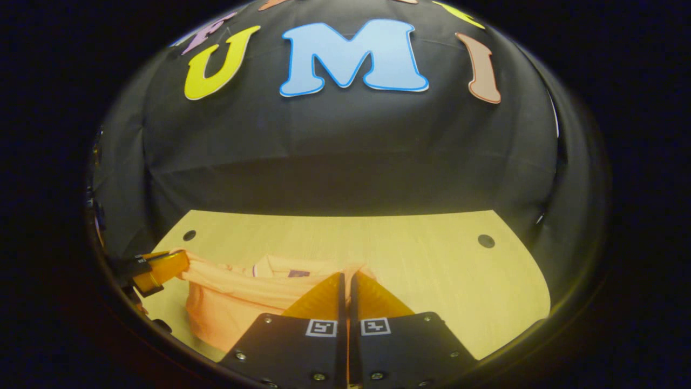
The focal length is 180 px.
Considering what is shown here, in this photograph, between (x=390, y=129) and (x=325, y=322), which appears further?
(x=390, y=129)

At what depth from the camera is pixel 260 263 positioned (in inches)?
11.56

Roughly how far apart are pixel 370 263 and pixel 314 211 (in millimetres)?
222

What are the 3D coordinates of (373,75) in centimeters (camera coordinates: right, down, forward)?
(6.1, -30.8, 28.1)

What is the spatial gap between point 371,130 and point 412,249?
30.4 centimetres

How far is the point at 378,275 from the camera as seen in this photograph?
0.916 ft

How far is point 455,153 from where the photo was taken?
0.357 meters

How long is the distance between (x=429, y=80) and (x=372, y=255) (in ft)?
1.522

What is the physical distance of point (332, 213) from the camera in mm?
458

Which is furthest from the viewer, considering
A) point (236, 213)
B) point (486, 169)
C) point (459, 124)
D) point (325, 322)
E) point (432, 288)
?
point (236, 213)

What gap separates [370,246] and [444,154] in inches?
11.94

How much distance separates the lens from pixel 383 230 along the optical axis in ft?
1.292

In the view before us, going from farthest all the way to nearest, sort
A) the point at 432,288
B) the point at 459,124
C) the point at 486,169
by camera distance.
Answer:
1. the point at 486,169
2. the point at 459,124
3. the point at 432,288

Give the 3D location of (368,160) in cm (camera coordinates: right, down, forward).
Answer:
(5.1, -10.1, 38.4)

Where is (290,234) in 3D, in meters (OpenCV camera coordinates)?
(-0.133, 0.094, 0.388)

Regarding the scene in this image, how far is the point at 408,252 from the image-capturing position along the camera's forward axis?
32.5 centimetres

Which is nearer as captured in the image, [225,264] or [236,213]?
[225,264]

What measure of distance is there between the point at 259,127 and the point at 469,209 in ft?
2.122

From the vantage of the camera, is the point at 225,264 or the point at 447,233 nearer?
the point at 225,264

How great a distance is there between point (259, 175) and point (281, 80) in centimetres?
28.0

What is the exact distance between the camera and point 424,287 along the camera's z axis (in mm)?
242

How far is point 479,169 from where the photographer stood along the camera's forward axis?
369 mm

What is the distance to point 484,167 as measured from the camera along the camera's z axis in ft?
1.194
